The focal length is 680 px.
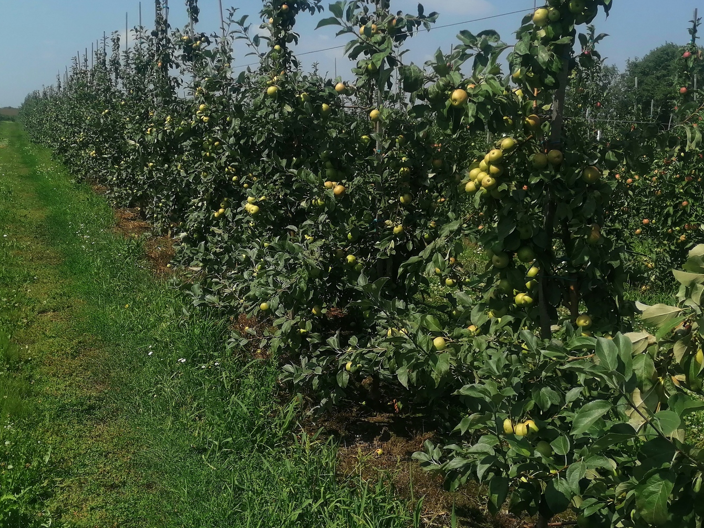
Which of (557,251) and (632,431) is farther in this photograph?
(557,251)

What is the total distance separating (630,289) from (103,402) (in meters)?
5.50

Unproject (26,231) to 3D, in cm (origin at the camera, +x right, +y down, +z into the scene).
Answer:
(-496, -49, 1037)

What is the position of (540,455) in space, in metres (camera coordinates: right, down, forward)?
(0.64, 0.66, 2.31)

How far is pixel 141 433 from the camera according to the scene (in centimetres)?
410

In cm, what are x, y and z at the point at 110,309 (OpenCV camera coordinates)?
(-223, 42, 625)

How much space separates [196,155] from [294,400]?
4.16m

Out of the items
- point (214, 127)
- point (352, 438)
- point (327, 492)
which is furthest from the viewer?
point (214, 127)

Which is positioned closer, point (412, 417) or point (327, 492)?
point (327, 492)

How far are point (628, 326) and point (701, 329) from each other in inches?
57.8

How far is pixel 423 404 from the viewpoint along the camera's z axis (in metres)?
4.43

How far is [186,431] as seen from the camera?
3.94m

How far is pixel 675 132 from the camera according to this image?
3027 mm

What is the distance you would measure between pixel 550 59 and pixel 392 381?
8.11ft

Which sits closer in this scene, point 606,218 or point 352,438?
point 606,218

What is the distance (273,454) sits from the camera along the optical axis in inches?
141

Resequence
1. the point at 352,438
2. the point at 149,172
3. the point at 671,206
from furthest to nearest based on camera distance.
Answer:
the point at 149,172
the point at 671,206
the point at 352,438

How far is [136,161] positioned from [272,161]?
5.86m

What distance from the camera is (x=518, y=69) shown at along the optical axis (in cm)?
284

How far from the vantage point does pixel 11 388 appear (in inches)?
181

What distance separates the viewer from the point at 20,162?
22.6 meters

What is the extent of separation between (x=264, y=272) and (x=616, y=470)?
107 inches

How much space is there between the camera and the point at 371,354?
353 cm
